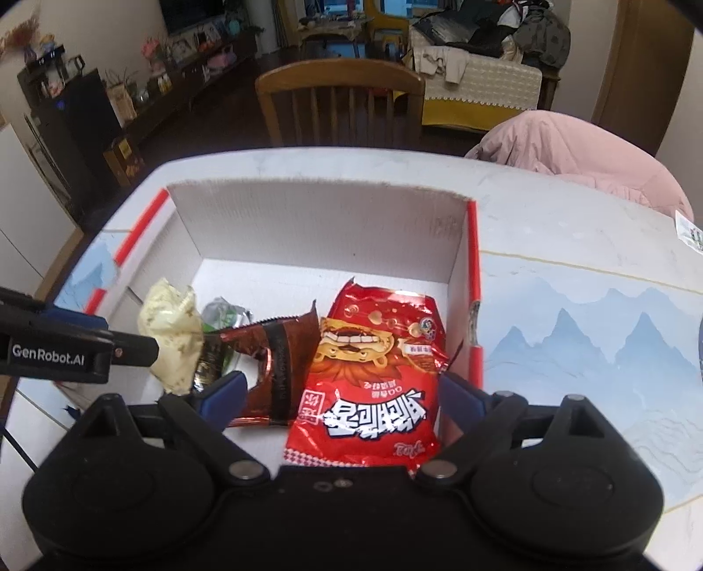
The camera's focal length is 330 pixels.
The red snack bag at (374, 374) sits 21 centimetres from the camera.
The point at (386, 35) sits 313 centimetres from the camera.
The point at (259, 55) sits 330 centimetres from the camera.
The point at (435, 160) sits 43 centimetres from the camera.
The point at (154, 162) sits 194 centimetres from the camera.
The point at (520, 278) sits 31 centimetres from the camera.
